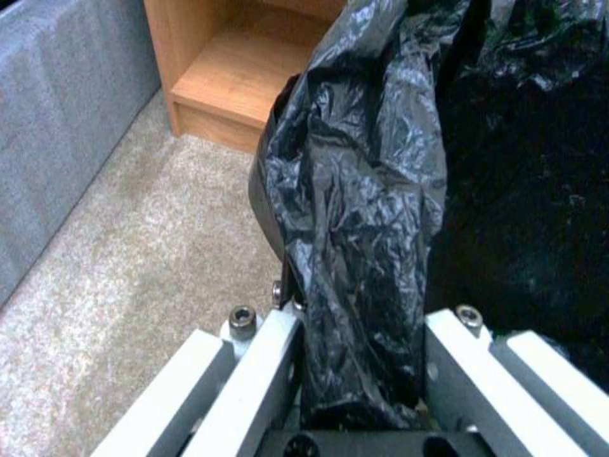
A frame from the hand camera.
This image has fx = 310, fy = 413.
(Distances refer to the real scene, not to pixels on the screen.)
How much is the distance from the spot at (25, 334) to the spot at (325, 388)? roughly 0.437 m
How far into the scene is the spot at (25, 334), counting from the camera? roughly 0.362 m
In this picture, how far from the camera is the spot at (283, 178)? roughly 0.108 m
